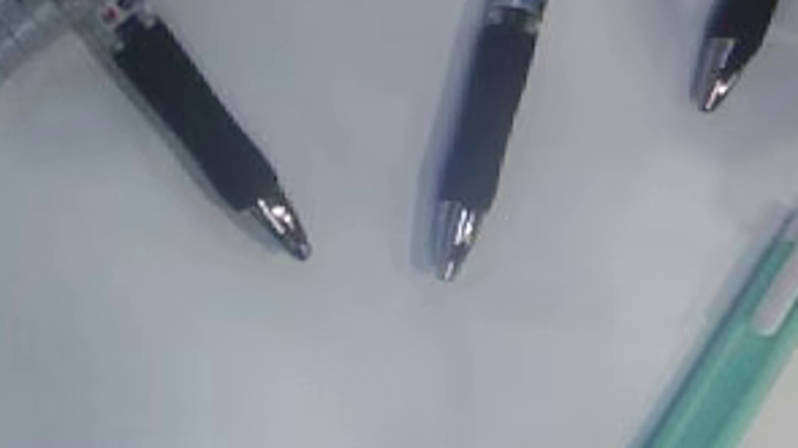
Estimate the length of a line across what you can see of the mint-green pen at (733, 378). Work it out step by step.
Real size ≈ 1.7 cm
Edges: (698, 356), (764, 398)
Apparent size = √((764 − 698)² + (398 − 356)²) = 78 px
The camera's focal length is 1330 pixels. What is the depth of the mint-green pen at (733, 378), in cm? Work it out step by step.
Distance = focal length × real size / apparent size = 1330 × 1.7 / 78 = 29.0 cm
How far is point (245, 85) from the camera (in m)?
0.263
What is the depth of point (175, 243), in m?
0.258
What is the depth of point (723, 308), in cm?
30.9
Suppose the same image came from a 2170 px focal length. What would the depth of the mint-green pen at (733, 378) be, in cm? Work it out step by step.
Distance = focal length × real size / apparent size = 2170 × 1.7 / 78 = 47.3 cm
